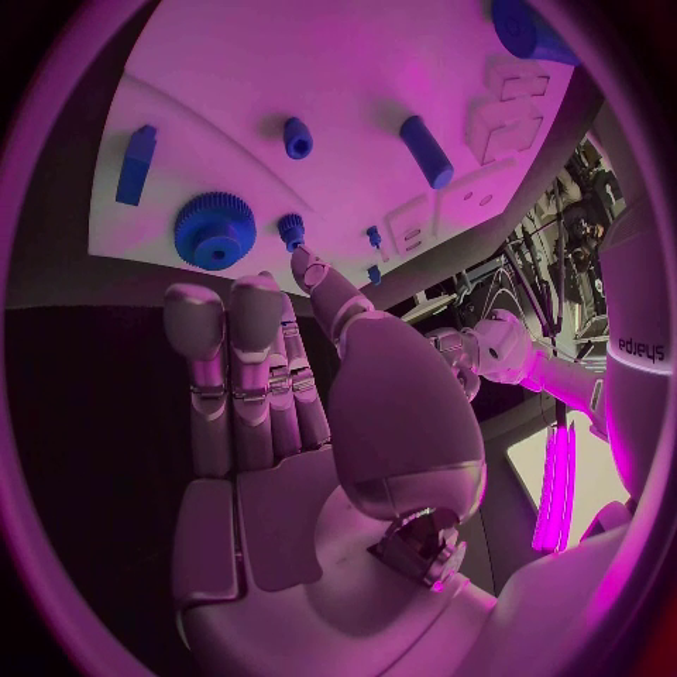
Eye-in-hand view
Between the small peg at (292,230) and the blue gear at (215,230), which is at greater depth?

small peg

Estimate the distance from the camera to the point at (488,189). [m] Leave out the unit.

0.164

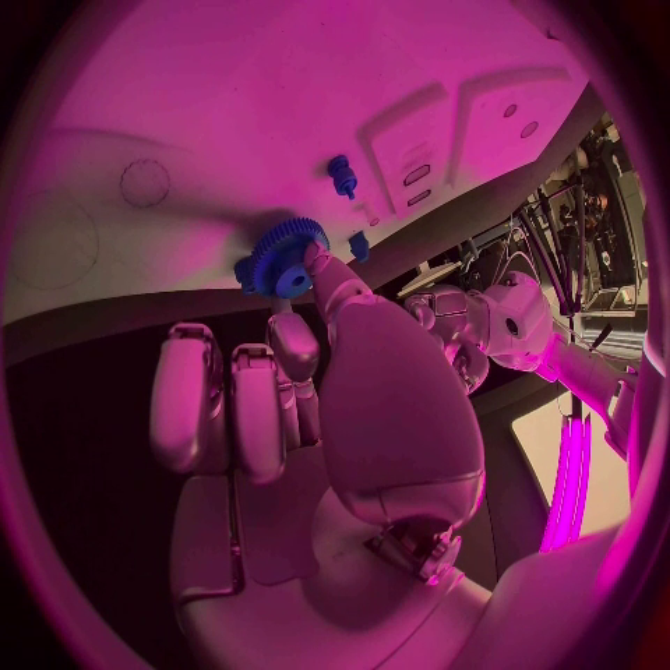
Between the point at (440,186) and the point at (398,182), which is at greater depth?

point at (440,186)

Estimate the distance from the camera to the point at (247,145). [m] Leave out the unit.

0.062

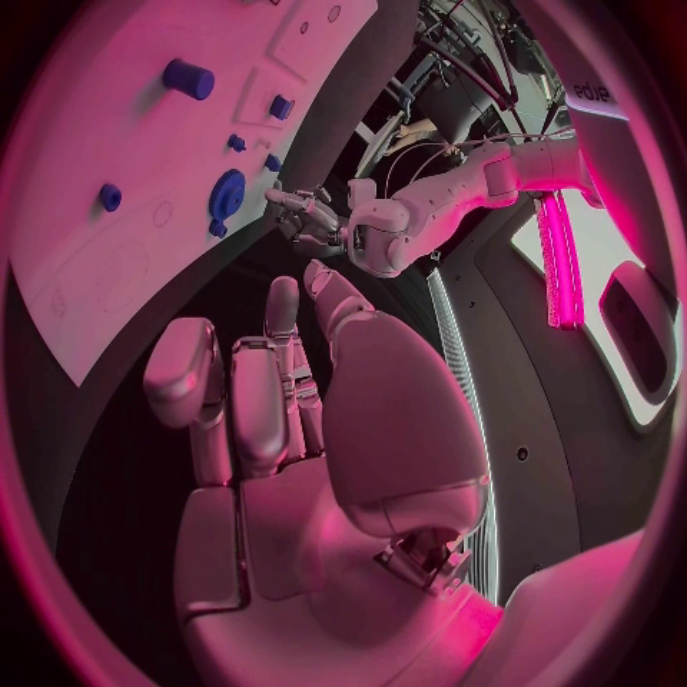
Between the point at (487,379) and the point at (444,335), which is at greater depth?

point at (444,335)

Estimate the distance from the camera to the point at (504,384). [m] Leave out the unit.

1.227

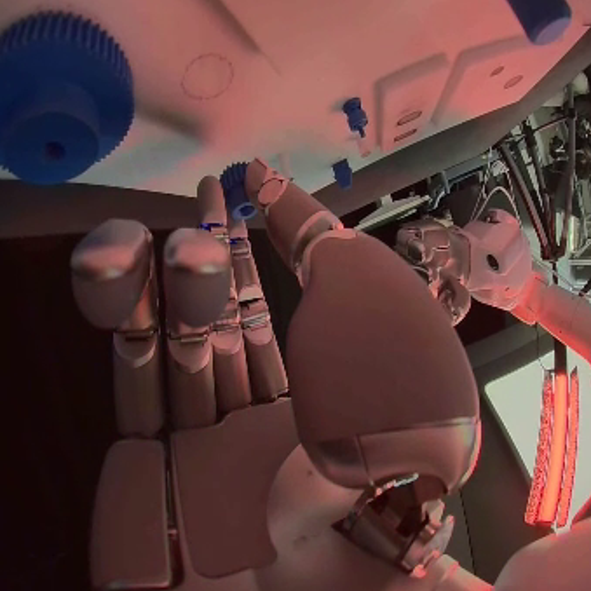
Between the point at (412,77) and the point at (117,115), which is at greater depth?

point at (412,77)

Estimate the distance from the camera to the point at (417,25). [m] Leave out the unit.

0.076

